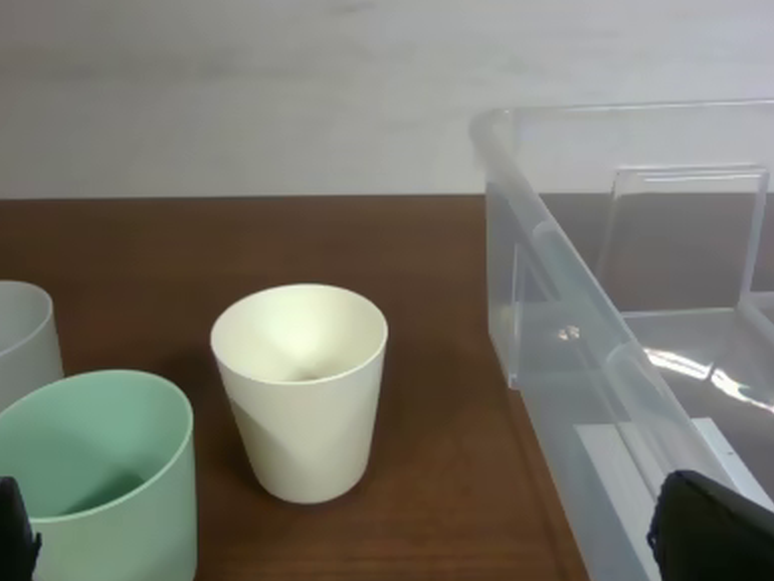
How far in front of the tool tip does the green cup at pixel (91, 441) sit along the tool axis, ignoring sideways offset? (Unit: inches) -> I'd say 5.8 in.
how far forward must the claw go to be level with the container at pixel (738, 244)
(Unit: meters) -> 0.314 m in the pointing direction.
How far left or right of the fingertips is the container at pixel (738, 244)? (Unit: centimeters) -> 24.9 cm to the right, roughly.
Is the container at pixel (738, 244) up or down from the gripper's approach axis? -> For pointing at the container at pixel (738, 244), the required vertical shift in the gripper's own frame is down.
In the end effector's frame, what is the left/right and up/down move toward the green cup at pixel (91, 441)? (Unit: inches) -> It's 4.3 in to the left and 4.4 in down.
